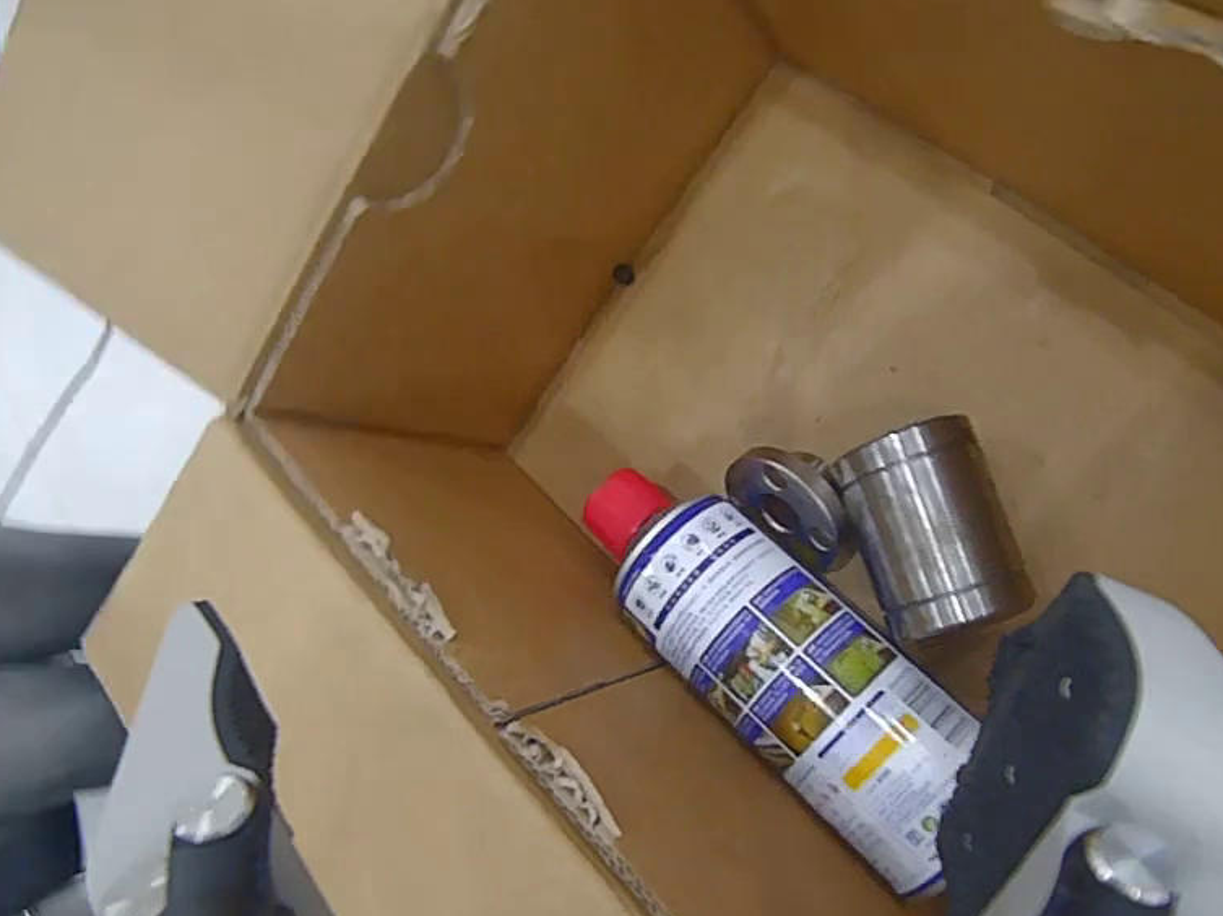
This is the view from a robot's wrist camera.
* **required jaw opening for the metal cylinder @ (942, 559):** 0.05 meters.
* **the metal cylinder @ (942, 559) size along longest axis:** 0.07 meters.
